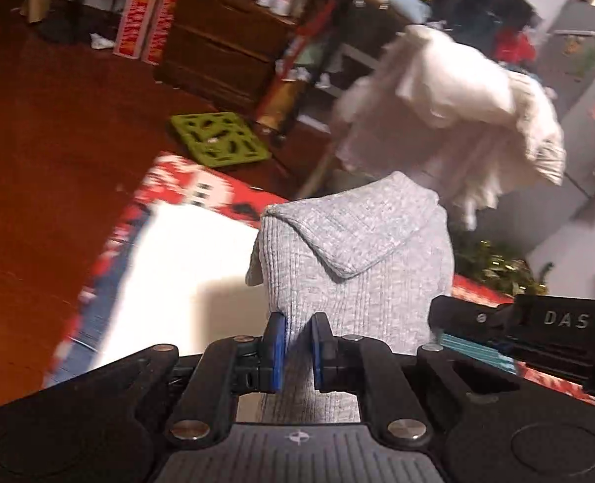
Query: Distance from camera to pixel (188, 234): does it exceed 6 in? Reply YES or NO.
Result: YES
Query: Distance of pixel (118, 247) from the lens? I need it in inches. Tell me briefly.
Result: It's about 12.8 in away.
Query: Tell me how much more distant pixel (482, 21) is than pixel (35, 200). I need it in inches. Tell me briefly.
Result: Depth difference is 8.8 in.
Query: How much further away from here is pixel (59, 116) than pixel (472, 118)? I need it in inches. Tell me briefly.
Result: I'd say 15.5 in.
